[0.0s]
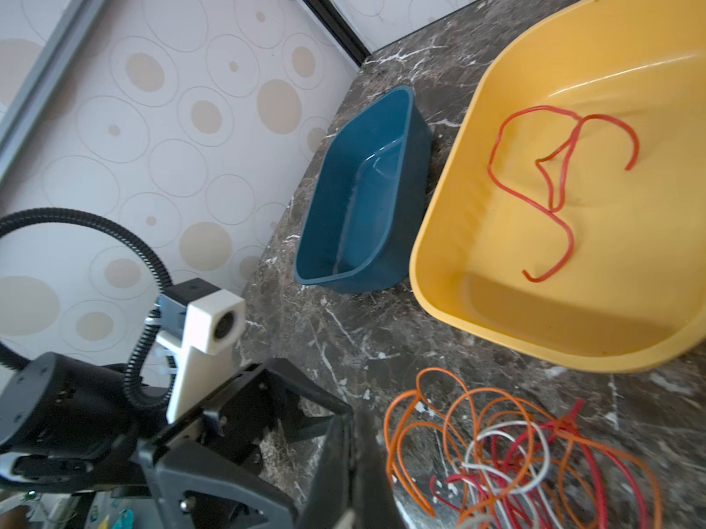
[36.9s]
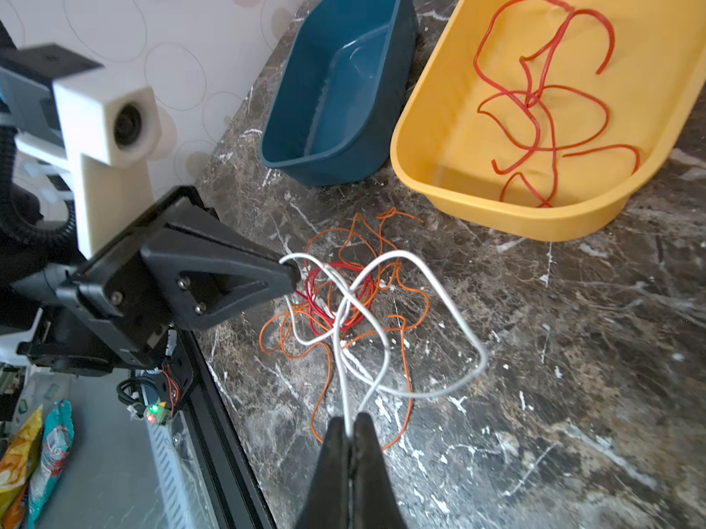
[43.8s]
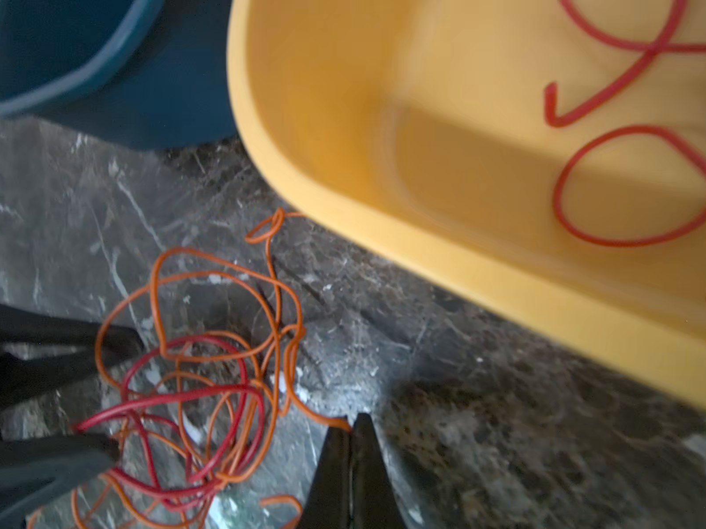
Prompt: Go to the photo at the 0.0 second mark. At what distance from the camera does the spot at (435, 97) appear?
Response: ~0.417 m

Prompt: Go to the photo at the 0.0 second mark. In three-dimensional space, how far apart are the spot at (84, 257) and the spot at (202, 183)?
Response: ~0.245 m

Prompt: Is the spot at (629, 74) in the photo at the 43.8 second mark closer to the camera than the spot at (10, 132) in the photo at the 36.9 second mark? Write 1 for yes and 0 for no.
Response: 1

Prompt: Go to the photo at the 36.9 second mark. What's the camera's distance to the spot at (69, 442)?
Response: ~0.505 m

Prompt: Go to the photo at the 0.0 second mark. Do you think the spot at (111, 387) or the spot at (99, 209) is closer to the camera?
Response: the spot at (111, 387)

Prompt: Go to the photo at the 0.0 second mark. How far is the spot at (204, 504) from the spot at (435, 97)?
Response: ~0.473 m

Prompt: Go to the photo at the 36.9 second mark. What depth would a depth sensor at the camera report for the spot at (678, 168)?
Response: ~0.186 m

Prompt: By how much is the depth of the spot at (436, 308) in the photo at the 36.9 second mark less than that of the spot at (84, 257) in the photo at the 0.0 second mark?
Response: 0.303 m

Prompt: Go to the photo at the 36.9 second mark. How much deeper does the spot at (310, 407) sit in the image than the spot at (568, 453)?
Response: ~0.107 m

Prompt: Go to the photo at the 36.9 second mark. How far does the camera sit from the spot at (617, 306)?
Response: ~0.182 m

